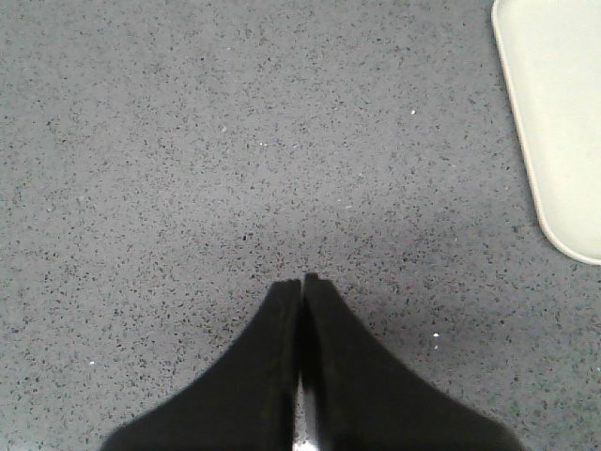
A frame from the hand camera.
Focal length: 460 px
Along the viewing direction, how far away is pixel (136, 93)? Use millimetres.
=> 382 millimetres
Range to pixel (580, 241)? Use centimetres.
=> 29.5 centimetres
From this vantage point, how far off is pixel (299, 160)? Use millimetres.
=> 342 millimetres
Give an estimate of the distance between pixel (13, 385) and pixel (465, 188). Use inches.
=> 13.3 inches
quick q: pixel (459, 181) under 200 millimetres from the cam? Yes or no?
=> no
